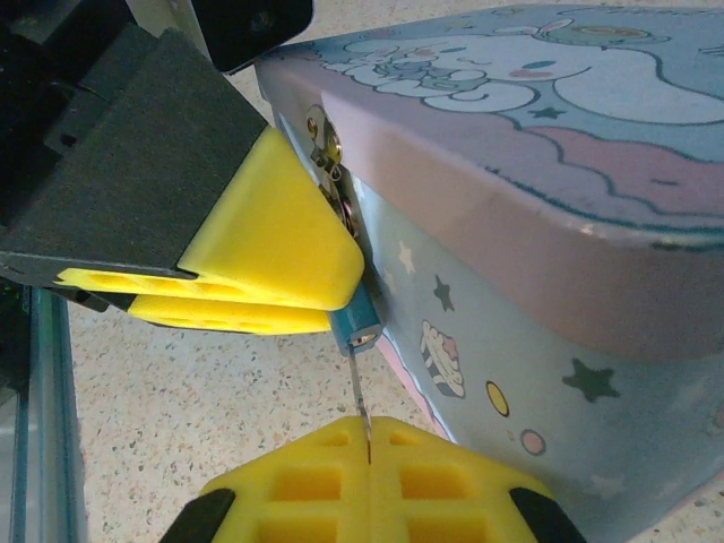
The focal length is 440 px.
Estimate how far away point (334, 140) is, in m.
0.103
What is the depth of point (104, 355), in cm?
28.8
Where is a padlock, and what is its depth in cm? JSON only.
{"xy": [358, 322], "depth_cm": 10.4}
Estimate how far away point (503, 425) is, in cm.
7.3
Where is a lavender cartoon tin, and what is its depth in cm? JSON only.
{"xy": [531, 214], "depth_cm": 5.1}
